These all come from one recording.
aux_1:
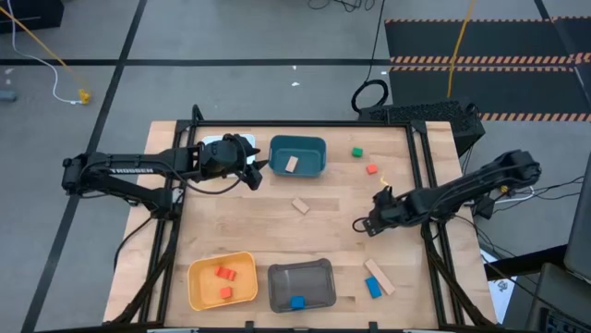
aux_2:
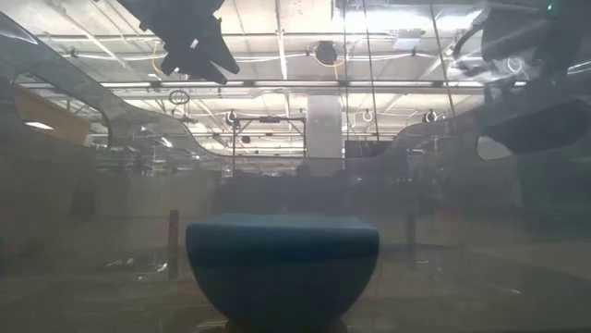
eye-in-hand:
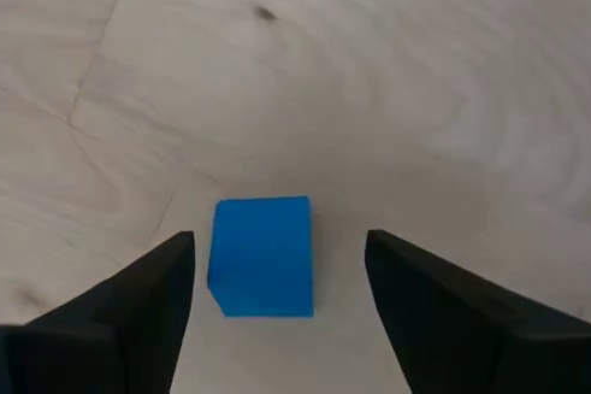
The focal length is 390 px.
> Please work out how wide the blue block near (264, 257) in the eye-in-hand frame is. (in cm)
roughly 3.0cm
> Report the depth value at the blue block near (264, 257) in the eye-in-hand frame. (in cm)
roughly 11.1cm
